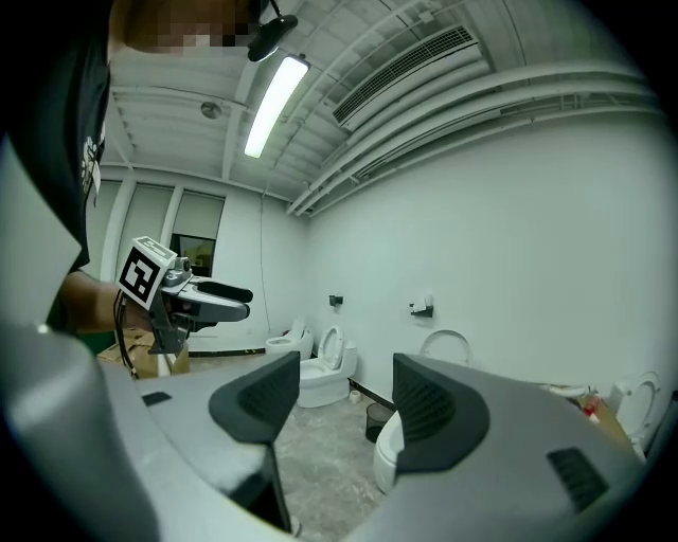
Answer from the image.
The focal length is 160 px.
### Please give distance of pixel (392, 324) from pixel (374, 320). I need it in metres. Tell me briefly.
The 3D distance between pixel (392, 324) and pixel (374, 320) comes to 0.23 metres.

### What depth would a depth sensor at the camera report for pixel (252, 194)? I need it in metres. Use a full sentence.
The estimated depth of pixel (252, 194) from the camera is 2.50 metres.

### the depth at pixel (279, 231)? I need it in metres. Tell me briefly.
Looking through the camera, pixel (279, 231) is about 2.81 metres away.

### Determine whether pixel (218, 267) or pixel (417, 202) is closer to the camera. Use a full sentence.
The nearer to the camera, of pixel (218, 267) and pixel (417, 202), is pixel (417, 202).

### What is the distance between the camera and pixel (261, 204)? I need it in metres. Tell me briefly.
The z-distance from the camera to pixel (261, 204) is 2.60 metres.

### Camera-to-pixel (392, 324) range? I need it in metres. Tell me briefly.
The camera depth at pixel (392, 324) is 1.48 metres.

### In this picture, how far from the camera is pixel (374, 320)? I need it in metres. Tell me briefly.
The z-distance from the camera to pixel (374, 320) is 1.66 metres.

